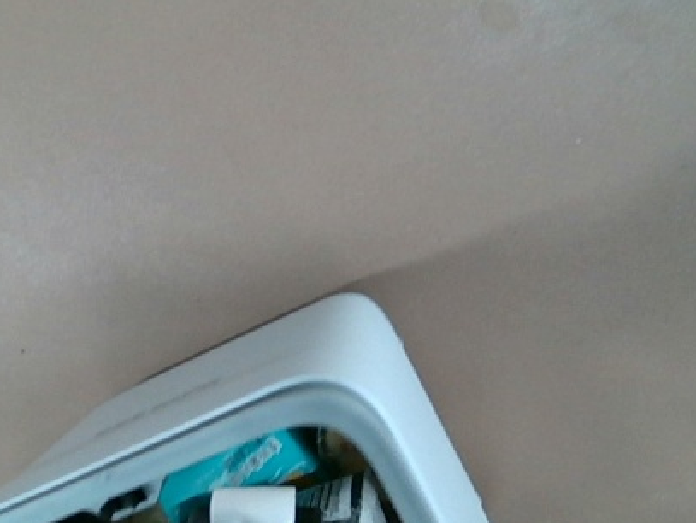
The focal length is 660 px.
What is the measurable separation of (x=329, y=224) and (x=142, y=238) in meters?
0.080

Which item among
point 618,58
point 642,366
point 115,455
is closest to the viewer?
point 115,455

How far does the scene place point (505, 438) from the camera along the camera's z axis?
0.929ft

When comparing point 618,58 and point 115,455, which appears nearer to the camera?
point 115,455

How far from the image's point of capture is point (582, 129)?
256 mm

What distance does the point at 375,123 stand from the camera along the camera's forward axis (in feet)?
0.856

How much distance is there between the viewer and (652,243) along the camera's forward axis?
262 mm

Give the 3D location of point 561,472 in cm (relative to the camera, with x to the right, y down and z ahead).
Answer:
(9.1, 9.1, 28.5)

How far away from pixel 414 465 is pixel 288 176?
14.1cm

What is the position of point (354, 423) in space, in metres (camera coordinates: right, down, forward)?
(0.002, 0.039, 0.157)

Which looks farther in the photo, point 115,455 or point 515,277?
point 515,277

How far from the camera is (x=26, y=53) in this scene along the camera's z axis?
0.266 m

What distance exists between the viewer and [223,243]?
0.904 ft

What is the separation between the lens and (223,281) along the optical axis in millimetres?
279

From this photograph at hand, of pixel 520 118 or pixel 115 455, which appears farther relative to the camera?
pixel 520 118

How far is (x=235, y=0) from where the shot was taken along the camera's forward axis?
25.6 centimetres

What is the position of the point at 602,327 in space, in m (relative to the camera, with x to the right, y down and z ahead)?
(0.101, 0.027, 0.270)

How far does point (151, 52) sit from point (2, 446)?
199mm

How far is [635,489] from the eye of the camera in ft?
0.931

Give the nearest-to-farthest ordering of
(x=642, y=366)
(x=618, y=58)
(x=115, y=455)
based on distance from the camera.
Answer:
(x=115, y=455) < (x=618, y=58) < (x=642, y=366)

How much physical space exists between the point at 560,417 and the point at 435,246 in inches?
3.54

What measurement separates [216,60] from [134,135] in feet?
0.150

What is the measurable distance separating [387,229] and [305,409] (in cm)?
12.5
